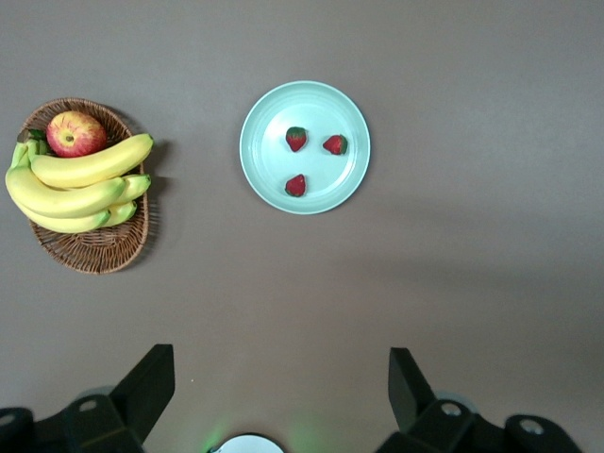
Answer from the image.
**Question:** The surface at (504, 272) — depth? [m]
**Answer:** 0.609

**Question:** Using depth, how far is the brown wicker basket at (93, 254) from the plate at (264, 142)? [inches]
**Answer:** 13.7

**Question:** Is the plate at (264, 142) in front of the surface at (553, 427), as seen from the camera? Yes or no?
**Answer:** No

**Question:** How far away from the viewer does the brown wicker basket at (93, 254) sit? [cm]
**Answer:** 61.8

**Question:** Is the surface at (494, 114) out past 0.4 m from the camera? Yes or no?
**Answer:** Yes

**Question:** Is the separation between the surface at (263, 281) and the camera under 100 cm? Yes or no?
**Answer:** Yes

